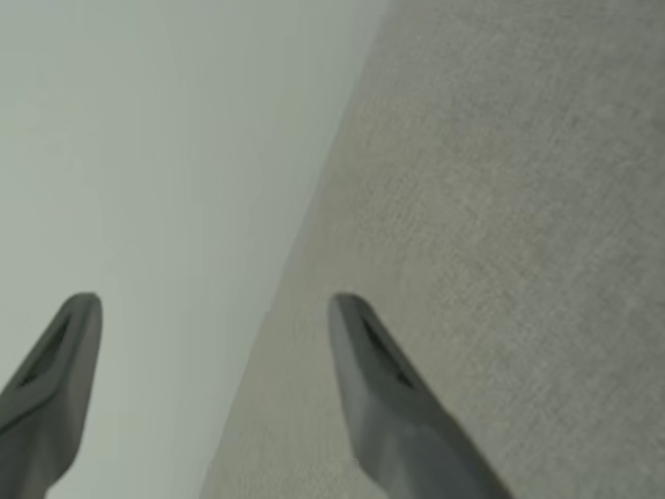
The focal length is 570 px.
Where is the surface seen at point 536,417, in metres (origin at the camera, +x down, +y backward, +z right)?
(0.054, -0.195, 0.064)

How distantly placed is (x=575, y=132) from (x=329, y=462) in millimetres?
198

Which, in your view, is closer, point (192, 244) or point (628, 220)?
point (628, 220)

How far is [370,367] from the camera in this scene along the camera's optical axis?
0.09m

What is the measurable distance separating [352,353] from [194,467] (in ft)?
2.79

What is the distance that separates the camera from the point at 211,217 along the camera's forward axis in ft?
2.16

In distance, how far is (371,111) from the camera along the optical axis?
14.71 inches

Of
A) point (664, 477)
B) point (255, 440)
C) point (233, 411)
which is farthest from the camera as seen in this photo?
point (233, 411)

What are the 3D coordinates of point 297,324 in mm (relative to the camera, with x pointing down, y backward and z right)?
(53, -399, -25)

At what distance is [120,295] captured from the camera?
0.68 metres

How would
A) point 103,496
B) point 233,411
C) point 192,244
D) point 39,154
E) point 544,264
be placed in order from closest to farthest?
point 544,264 → point 233,411 → point 39,154 → point 192,244 → point 103,496

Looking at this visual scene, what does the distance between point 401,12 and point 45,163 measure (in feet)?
1.38

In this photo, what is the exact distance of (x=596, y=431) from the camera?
17.7 centimetres

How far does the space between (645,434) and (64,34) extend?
22.61 inches

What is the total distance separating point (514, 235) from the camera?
222 mm

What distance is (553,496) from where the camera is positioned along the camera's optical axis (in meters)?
0.18

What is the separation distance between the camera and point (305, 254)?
42.6cm

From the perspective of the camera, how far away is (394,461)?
0.08m

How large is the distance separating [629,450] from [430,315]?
3.89 inches

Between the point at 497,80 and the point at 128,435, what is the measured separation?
741mm

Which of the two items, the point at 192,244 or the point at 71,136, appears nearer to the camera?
the point at 71,136

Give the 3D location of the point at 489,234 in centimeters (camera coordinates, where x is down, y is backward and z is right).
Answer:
(-0.6, -23.4, 5.8)

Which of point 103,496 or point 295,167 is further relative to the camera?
point 103,496
